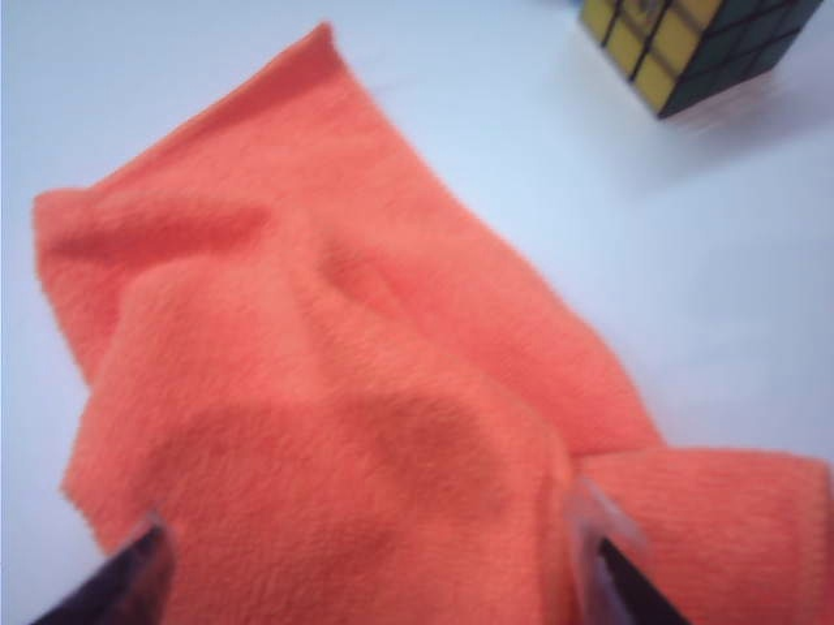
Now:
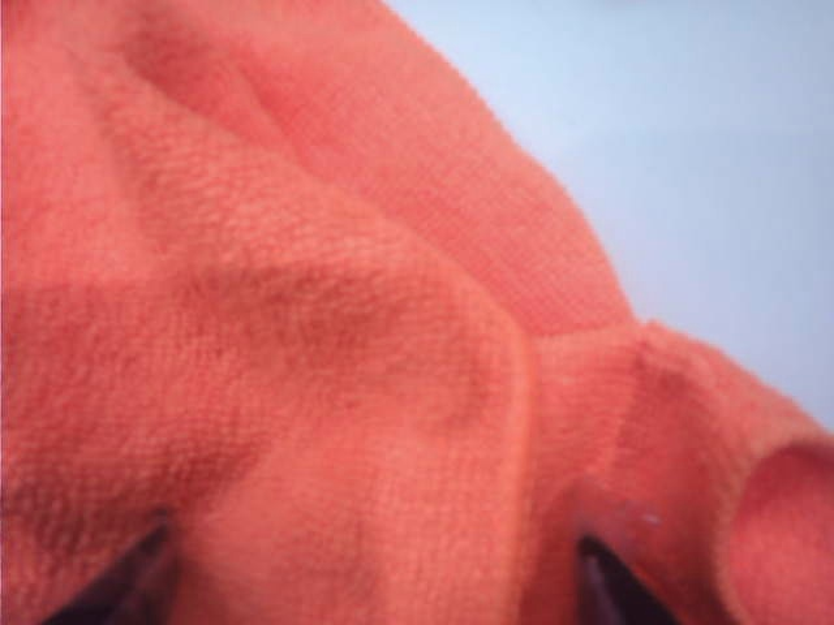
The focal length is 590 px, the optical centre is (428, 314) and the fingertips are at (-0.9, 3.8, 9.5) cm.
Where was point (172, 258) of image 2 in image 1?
[336, 390]
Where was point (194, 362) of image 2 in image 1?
[345, 460]
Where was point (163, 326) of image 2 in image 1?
[327, 435]
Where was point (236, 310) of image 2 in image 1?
[373, 423]
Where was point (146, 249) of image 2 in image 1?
[321, 384]
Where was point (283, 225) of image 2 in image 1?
[403, 365]
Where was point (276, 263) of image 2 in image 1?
[398, 389]
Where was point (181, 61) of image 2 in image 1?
[349, 271]
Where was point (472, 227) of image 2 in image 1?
[535, 366]
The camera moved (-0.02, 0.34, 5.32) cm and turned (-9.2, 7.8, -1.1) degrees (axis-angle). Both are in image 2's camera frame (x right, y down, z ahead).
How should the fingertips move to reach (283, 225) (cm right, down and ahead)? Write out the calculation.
Match in image 1: (403, 365)
Lens distortion: small
Corrected for the turn = (403, 365) rotated by (9.2, -7.8, 1.1) degrees = (321, 269)
Parallax in y = 269 - 225 = 44 px
Pixels from centre = 269 - 314 = -45 px
Depth = (focal length * move down - pixels from centre * move ahead) / parallax = (590 * 0.34 - (-45) * 5.32) / 44 = (200.6 - (-239.4)) / 44 = 440 / 44 = 10.0 cm
Right of the camera = (x - centre x) * depth / focal length = (283 - 428) * 10.0 / 590 = -2.5 cm
Down from the camera = (y - centre y) * depth / focal length = (225 - 314) * 10.0 / 590 = -1.5 cm
Offset = (right, down, depth) - fingertips = (-2.5, -1.5, 10.0) - (-0.9, 3.8, 9.5) = (-1.6, -5.3, 0.5) cm
Between the fingers? no
